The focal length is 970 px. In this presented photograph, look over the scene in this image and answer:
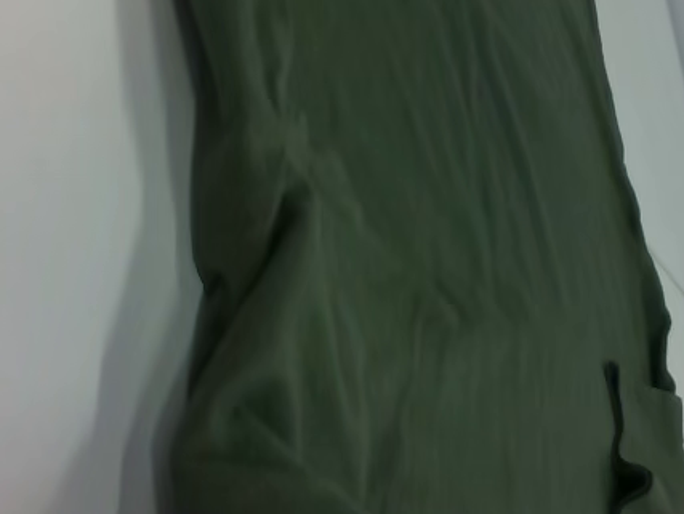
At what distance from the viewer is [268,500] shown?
0.199 m

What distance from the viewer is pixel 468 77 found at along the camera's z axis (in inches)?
17.87

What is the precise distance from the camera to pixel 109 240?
0.213 metres

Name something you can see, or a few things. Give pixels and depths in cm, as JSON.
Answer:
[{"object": "shirt", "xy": [434, 295], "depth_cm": 35.0}]

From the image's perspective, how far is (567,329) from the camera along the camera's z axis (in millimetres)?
474

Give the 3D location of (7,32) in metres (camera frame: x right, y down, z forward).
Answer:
(-0.069, -0.047, 0.204)

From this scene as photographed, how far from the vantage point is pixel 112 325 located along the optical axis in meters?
0.207

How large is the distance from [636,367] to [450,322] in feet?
0.820

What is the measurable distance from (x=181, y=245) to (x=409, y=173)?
147 mm

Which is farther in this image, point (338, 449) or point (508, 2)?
point (508, 2)

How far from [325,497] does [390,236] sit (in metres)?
0.140

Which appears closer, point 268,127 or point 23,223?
point 23,223

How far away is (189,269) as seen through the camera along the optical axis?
23.5 centimetres

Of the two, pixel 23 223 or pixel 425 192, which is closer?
pixel 23 223

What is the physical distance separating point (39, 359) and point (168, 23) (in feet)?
0.353

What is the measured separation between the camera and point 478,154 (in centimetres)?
43.6

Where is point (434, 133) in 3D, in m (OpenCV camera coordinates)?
(0.038, -0.050, 0.399)

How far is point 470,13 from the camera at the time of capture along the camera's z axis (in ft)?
1.569
